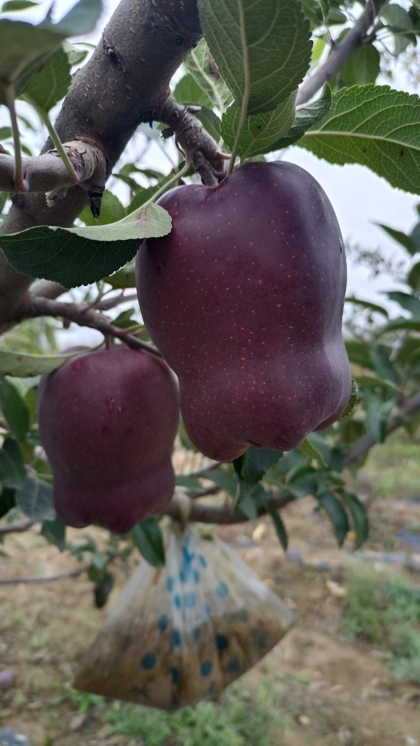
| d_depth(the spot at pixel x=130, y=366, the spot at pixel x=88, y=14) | 189 millimeters |
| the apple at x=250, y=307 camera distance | 260 millimeters |
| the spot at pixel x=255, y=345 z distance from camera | 266 millimeters |
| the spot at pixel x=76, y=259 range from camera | 260 millimeters |
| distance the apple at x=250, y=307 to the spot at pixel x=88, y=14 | 100 millimeters |
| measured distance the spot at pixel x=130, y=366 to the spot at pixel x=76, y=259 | 129 millimeters |
